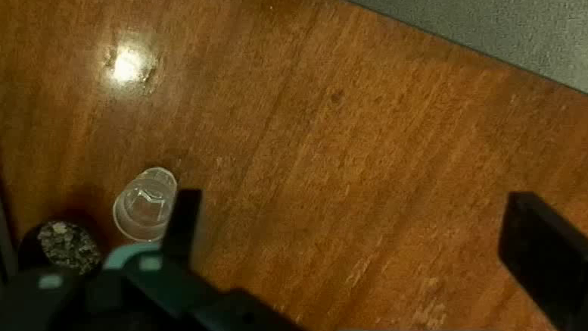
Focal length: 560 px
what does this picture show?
a shiny brown wooden surface with a small clear cup lying near a dark round container of speckled bits, dark gripper parts along the bottom and right, and a grey area in the top right corner.
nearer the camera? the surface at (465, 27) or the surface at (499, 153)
surface at (499, 153)
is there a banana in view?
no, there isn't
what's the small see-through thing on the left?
a clear plastic cup
